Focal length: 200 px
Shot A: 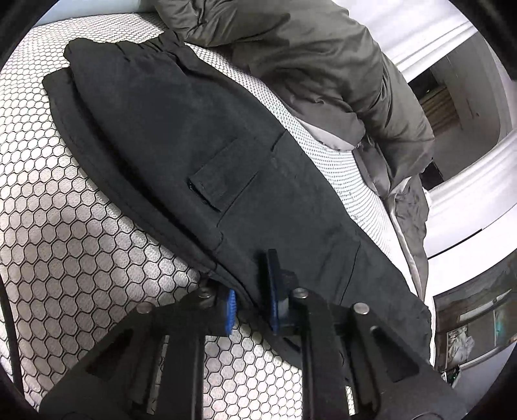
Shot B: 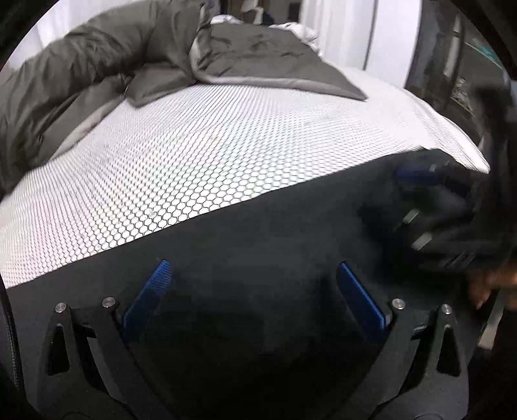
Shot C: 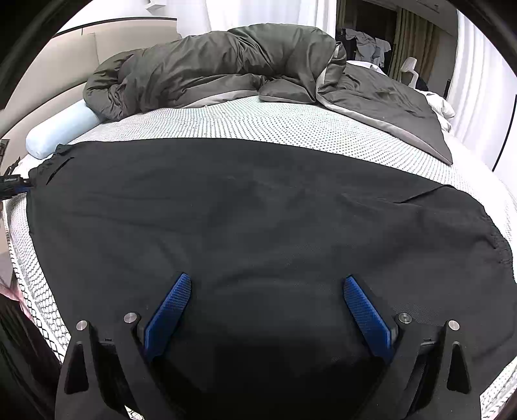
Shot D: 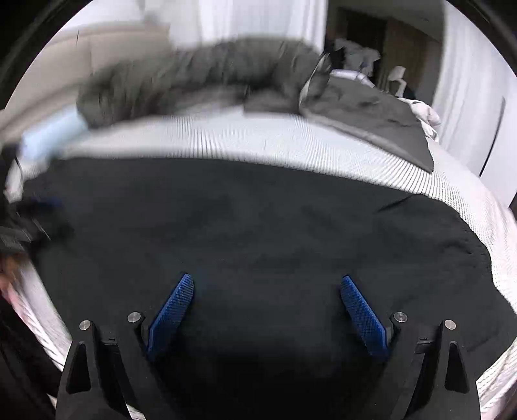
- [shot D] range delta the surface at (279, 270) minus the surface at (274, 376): 5 centimetres
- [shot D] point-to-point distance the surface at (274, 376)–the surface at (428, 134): 136 centimetres
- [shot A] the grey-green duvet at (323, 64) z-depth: 27 centimetres
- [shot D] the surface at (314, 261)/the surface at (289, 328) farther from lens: the surface at (314, 261)
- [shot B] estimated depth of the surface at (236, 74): 44 centimetres
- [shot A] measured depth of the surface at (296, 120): 33 centimetres
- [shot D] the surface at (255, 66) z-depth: 59 centimetres
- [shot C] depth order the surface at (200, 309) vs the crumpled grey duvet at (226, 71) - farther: the crumpled grey duvet at (226, 71)
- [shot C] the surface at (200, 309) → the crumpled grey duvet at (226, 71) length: 75 centimetres
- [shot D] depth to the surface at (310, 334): 11 centimetres
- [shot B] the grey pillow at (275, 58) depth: 51 centimetres
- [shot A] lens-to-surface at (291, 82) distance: 32 centimetres
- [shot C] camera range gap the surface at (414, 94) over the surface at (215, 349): 50 centimetres
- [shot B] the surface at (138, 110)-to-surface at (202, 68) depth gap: 7 centimetres
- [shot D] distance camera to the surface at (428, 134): 82 centimetres
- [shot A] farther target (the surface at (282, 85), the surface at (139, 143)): the surface at (282, 85)
